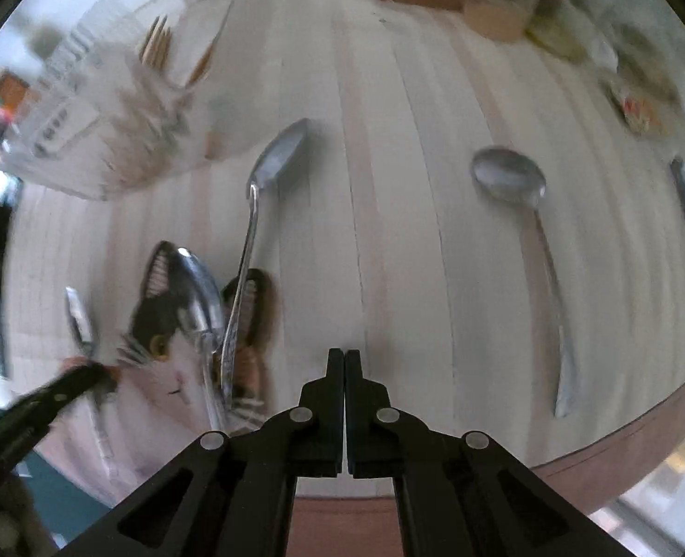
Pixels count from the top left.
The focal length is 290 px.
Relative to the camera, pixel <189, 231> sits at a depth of 13.7 centimeters.
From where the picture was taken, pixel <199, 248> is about 13.6 centimeters away.
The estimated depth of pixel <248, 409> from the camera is 12.1 centimeters.
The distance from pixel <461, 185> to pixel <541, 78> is 12.3 centimeters.
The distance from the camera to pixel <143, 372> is 13.1 centimeters.
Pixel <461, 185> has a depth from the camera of 11.9 centimeters.
